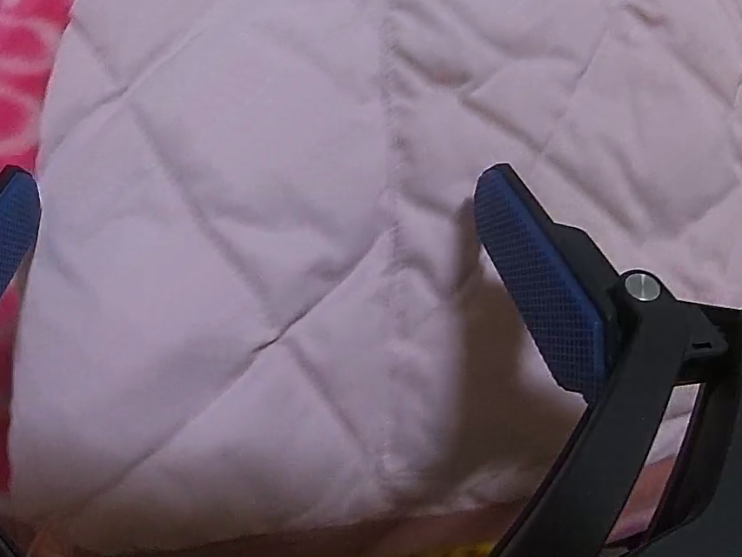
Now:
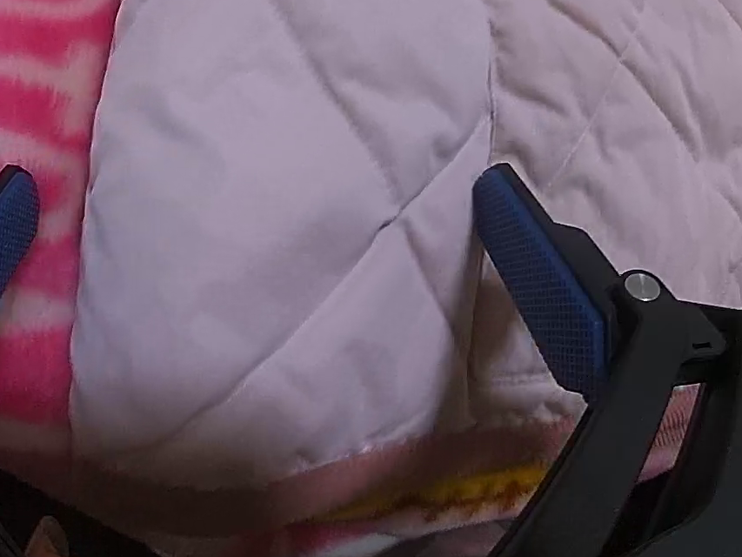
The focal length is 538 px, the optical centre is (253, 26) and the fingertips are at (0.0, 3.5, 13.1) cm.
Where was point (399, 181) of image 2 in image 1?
[274, 308]
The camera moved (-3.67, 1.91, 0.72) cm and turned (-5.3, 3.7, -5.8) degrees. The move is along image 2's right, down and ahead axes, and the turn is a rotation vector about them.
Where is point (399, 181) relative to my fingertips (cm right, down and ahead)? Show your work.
Same point in image 1: (274, 308)
Lens distortion: significant, but it mostly cancels in the depth
Without the rotation = (274, 308) rotated by (5.3, -3.7, 5.8) degrees = (214, 247)
Disparity in x = 214 - 399 = -185 px
Pixels from centre = 214 - 253 = -39 px
Depth = (focal length * move right - pixels from centre * move ahead) / disparity = (538 * (-3.67) - (-39) * 0.72) / (-185) = (-1974.46 - (-28.08)) / (-185) = -1946.38 / (-185) = 10.5 cm
Right of the camera ≈ 3.0 cm
Down from the camera ≈ 3.2 cm
From the fingertips = (right, down, depth) - fingertips = (3.0, 3.2, 10.5) - (0.0, 3.5, 13.1) = (3.0, -0.3, -2.6) cm
Would closing now pinch that exact spot? maybe
